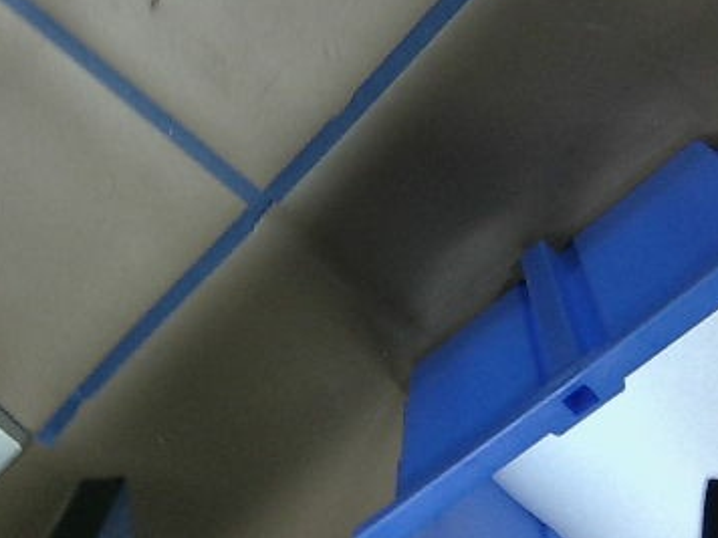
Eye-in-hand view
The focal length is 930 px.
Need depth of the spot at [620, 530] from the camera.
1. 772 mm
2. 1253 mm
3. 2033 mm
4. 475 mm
4

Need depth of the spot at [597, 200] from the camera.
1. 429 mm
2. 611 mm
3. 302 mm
1

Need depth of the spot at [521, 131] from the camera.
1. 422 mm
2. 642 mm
1

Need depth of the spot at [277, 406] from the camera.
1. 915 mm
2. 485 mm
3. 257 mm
2

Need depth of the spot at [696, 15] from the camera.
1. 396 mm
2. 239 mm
1

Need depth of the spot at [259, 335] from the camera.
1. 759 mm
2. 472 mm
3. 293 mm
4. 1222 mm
2

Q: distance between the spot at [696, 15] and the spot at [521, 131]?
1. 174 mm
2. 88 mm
2

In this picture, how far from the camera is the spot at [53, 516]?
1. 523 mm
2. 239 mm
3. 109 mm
1

